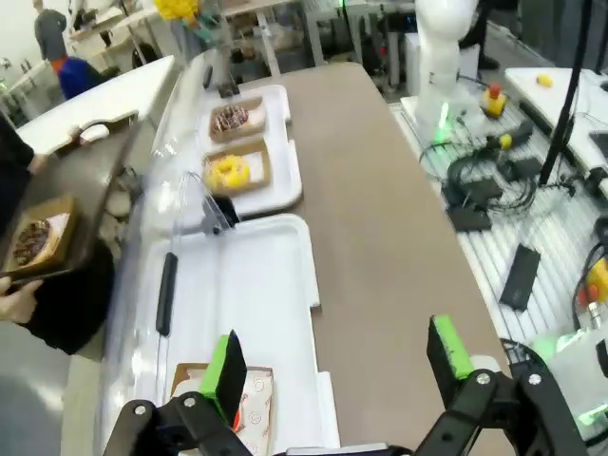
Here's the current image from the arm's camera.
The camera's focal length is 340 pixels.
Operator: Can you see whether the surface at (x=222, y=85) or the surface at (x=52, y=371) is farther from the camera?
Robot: surface at (x=52, y=371)
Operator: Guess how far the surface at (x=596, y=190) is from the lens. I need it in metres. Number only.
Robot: 0.667
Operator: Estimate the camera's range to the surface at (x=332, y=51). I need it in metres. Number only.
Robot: 2.468
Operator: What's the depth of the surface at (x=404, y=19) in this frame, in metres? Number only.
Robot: 1.955
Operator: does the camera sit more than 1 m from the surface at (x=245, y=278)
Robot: no
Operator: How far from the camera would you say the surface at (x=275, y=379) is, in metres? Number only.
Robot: 0.440
